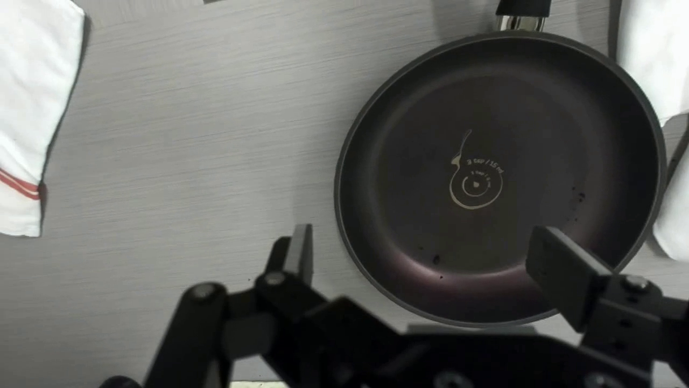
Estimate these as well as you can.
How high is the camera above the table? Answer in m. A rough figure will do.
Approx. 0.44m
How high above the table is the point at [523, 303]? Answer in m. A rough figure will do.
Approx. 0.04m
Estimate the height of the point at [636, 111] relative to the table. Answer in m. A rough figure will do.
Approx. 0.05m
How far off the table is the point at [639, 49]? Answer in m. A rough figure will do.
Approx. 0.02m
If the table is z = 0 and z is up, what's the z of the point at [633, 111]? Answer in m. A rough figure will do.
Approx. 0.05m
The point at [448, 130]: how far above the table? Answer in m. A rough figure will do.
Approx. 0.00m
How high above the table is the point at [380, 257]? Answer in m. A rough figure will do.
Approx. 0.02m
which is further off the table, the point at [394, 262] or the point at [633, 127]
The point at [633, 127]
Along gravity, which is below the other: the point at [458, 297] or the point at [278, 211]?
The point at [278, 211]
